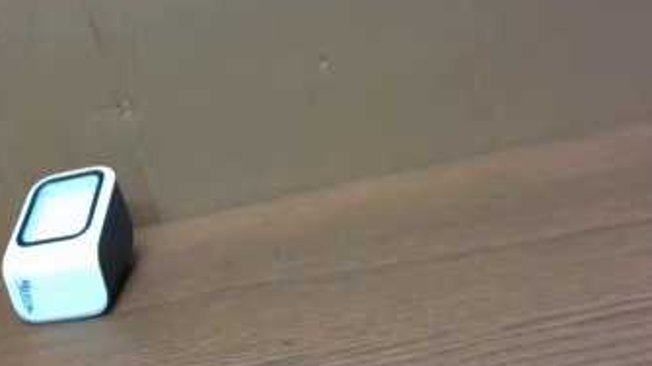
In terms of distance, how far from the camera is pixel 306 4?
579mm

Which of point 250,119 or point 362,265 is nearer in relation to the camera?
point 362,265

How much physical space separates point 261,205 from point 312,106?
10.7 cm

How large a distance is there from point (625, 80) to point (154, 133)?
429 mm

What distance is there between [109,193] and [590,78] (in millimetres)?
436

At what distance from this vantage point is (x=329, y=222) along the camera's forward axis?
56.6cm

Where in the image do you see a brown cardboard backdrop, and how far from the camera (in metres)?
(368, 22), 0.588 metres

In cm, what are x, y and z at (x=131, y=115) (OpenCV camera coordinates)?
(-19.1, -6.7, 60.4)

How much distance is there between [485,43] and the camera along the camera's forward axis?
603 mm

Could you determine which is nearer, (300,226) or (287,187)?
(300,226)

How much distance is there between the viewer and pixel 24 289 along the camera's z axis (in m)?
0.481

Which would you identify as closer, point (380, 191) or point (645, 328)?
point (645, 328)

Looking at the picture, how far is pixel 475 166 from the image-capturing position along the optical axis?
0.613 meters

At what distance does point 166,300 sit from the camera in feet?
1.617

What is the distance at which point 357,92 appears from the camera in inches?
24.03

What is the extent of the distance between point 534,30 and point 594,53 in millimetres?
58

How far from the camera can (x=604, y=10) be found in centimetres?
60.0

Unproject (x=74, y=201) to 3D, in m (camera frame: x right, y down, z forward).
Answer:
(-0.217, 0.015, 0.520)
